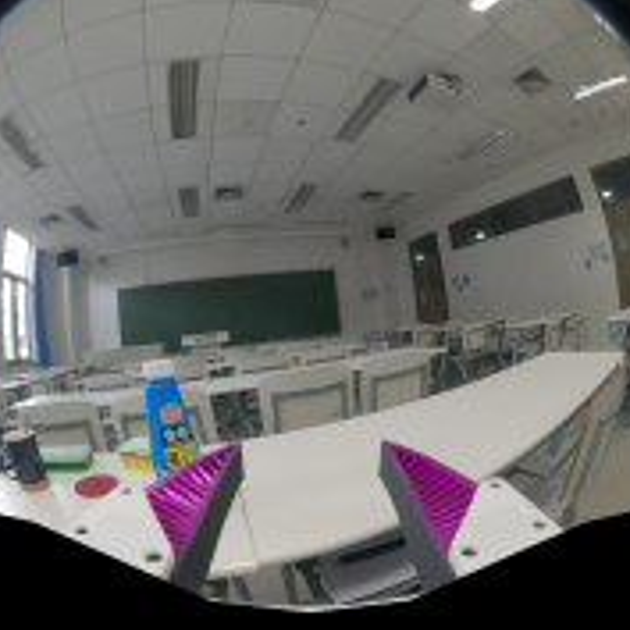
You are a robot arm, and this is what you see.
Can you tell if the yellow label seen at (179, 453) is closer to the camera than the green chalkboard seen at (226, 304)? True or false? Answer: true
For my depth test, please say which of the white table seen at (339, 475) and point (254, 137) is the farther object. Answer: point (254, 137)
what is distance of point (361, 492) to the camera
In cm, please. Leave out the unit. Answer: 37.0
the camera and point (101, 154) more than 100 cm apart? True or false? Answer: true
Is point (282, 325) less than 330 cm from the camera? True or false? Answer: false
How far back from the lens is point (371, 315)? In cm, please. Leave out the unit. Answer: 756.8
